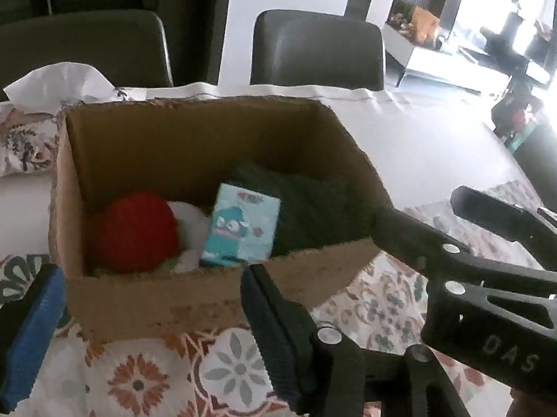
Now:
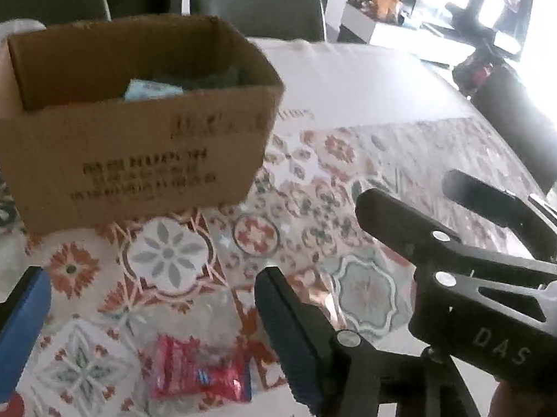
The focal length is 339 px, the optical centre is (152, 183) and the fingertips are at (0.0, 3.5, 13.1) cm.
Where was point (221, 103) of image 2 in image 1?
[337, 260]
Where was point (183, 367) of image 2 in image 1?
out of view
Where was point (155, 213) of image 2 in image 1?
[229, 324]
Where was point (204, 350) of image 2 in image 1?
out of view
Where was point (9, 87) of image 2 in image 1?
[71, 188]
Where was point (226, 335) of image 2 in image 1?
out of view
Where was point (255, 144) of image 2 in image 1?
[352, 274]
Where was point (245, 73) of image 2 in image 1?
[351, 185]
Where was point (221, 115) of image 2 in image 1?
[333, 267]
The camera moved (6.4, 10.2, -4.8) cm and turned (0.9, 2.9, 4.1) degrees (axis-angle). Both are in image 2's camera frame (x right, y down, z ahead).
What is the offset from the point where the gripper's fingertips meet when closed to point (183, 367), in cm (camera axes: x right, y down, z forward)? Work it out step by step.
Match in image 1: out of view, so can't triangulate
Estimated depth ≈ 22.6 cm
Right of the camera ≈ 2.3 cm
Down from the camera ≈ 13.8 cm
Offset = (right, down, depth) - fingertips = (2.3, 13.8, 22.6) - (0.0, 3.5, 13.1) = (2.3, 10.3, 9.5) cm
If I closed now, would that point be between the fingertips? no
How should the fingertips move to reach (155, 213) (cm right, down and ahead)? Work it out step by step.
Match in image 1: (229, 324)
Lens distortion: too large to triangulate
Estimated depth ≈ 34.0 cm
Right of the camera = (x - centre x) · depth / focal length = (155 - 152) · 34.0 / 339 = 0.3 cm
Down from the camera = (y - centre y) · depth / focal length = (213 - 183) · 34.0 / 339 = 3.0 cm
Offset = (right, down, depth) - fingertips = (0.3, 3.0, 34.0) - (0.0, 3.5, 13.1) = (0.3, -0.5, 20.9) cm
If I closed now, would that point be between the fingertips? no
